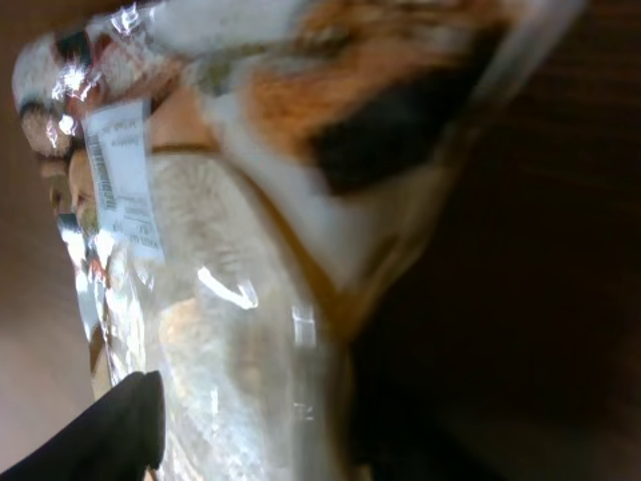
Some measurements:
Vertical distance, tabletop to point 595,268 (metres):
0.000
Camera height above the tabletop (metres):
0.079
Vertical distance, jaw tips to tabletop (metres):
0.018
